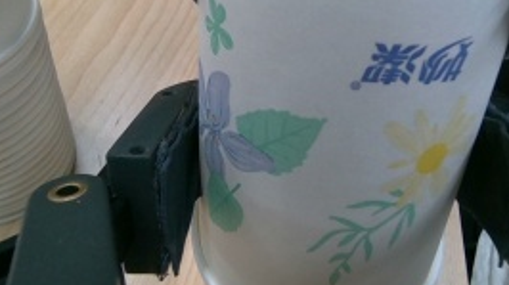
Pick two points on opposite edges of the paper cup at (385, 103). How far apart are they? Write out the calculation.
True size ≈ 5.0 cm
Opposite edges: (202, 100), (485, 105)
Size in the image = √((485 − 202)² + (105 − 100)²) = 283 px
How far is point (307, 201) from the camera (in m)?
0.071
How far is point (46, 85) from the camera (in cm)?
16.4
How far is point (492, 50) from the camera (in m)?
0.065
